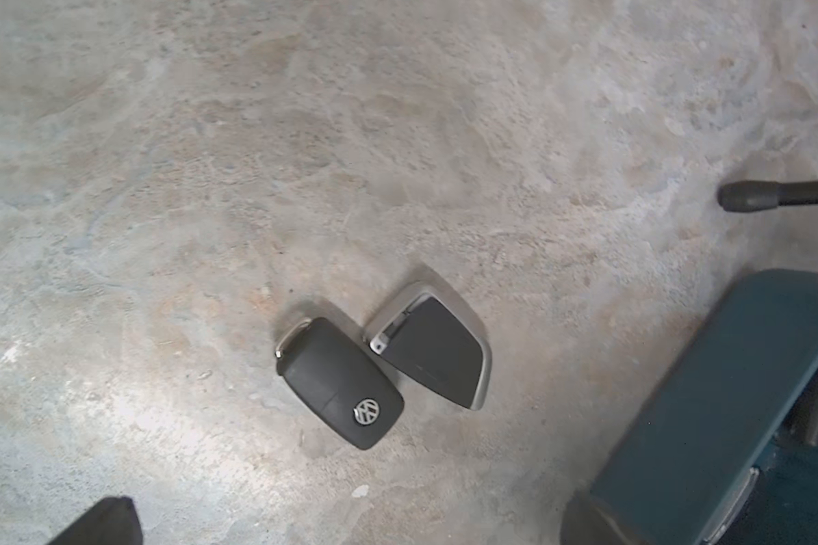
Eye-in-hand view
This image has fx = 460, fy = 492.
1. Measure the black car key @ (327, 368) for me, longest side. Report lengths in metres.
about 0.064 m
2. i need the depth for the black car key @ (327, 368)
Report lengths in metres.
about 0.200 m
3. Any idea how wide the black car key @ (327, 368) is in metres?
about 0.032 m
